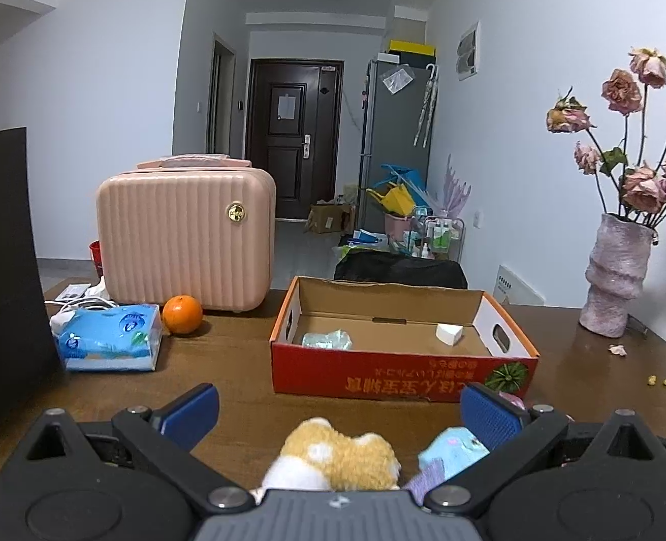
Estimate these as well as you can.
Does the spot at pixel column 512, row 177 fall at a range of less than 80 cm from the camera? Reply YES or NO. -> NO
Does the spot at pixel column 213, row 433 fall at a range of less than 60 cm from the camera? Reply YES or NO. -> YES
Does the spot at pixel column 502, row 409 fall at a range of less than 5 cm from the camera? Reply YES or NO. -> NO
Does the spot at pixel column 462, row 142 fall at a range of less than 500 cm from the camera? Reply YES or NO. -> YES
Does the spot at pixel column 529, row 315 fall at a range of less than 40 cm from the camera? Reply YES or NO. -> NO
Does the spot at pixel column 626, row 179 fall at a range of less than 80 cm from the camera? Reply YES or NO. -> YES
